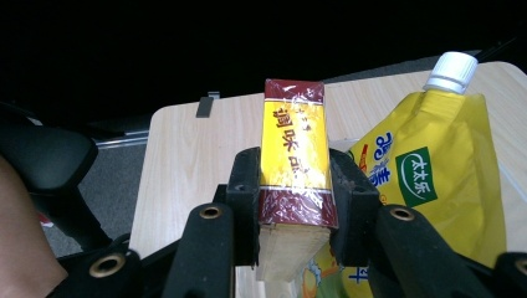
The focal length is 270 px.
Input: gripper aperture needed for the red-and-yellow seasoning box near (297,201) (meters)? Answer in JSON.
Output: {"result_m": 0.023}
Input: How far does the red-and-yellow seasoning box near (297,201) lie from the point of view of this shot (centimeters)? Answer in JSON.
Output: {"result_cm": 8.1}
